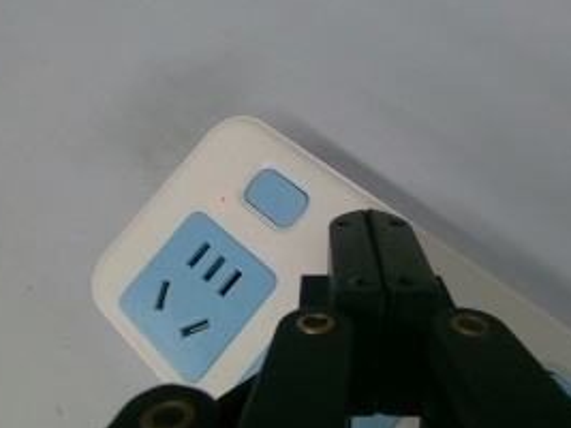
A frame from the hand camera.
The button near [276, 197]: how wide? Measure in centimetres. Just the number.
1.0
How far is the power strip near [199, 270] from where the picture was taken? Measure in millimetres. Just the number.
123
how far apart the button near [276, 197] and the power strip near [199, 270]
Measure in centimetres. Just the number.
2.8
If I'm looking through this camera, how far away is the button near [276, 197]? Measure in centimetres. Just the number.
12.5
